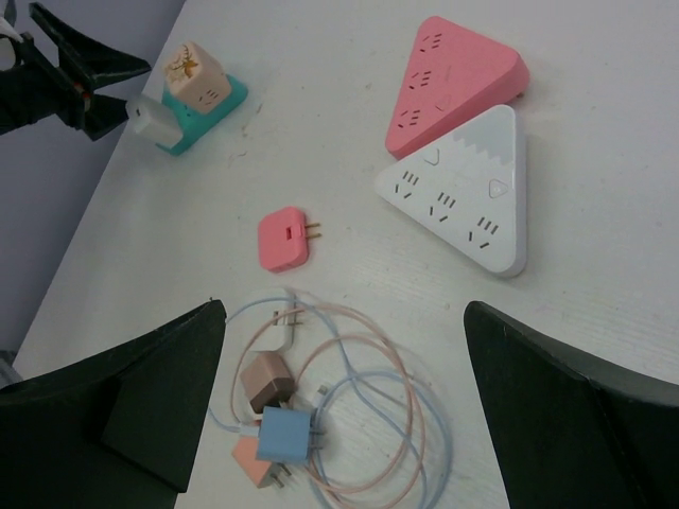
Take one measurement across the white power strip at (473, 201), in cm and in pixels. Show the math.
Real size ≈ 12.9 cm
Endpoints: (438, 139), (515, 273)
Apparent size = √((515 − 438)² + (273 − 139)²) = 155 px
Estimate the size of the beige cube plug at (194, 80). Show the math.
Real size ≈ 6.9 cm
Endpoints: (177, 98), (216, 59)
Apparent size = √((216 − 177)² + (98 − 59)²) = 55 px
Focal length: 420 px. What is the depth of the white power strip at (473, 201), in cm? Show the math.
Depth = focal length × real size / apparent size = 420 × 12.9 / 155 = 35.0 cm
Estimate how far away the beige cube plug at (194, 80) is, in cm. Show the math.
Depth = focal length × real size / apparent size = 420 × 6.9 / 55 = 52.7 cm
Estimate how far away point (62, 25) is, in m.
0.45
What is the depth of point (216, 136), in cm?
57.6
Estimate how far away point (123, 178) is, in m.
0.66
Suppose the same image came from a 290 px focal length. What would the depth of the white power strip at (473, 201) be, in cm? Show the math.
Depth = focal length × real size / apparent size = 290 × 12.9 / 155 = 24.1 cm
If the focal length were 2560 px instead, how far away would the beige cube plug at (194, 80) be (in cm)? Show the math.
Depth = focal length × real size / apparent size = 2560 × 6.9 / 55 = 321.2 cm
